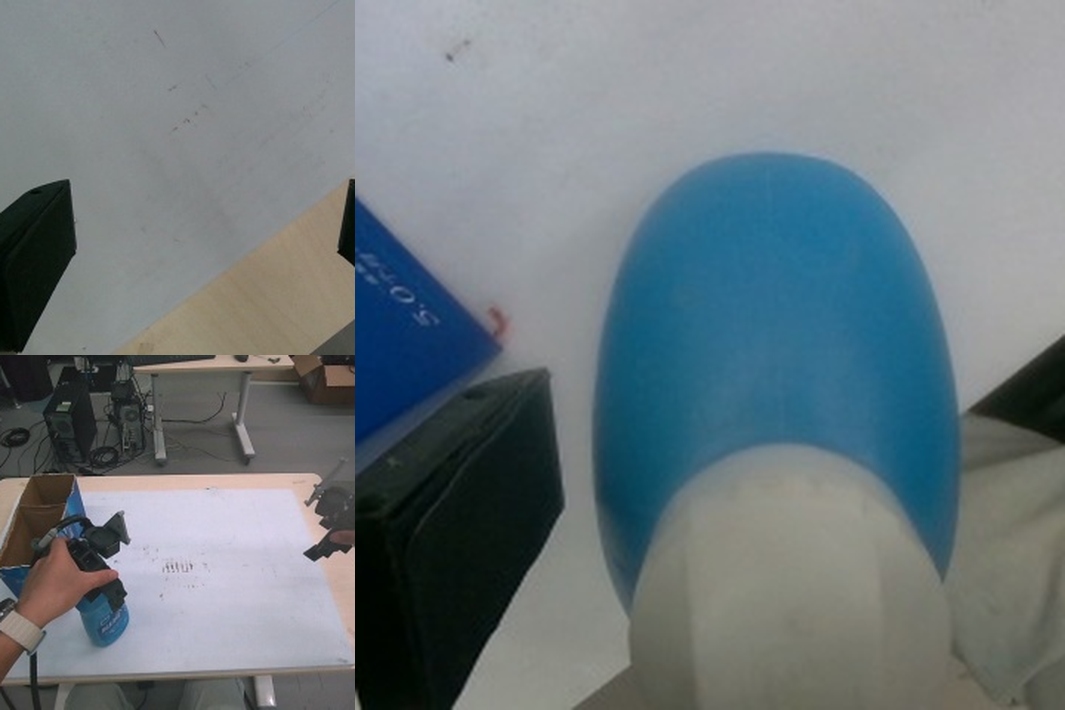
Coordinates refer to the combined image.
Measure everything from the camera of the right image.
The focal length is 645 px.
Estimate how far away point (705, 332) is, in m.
0.08
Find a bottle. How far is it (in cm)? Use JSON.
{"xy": [776, 341], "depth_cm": 7.9}
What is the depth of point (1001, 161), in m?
0.23
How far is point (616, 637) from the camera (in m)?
0.28
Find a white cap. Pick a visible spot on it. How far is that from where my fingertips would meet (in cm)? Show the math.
Where the fingertips would meet: pixel (821, 398), depth ≈ 11.4 cm
White cap: pixel (791, 578), depth ≈ 5.9 cm
Ahead = object depth − fingertip depth = 5.9 − 11.4 = -5.5 cm
Right of the fingertips ≈ -0.7 cm
Down from the fingertips ≈ 1.3 cm
Straight-line distance = √(ahead² + right² + down²) = √((-5.5)² + (-0.7)² + 1.3²) = 5.7 cm
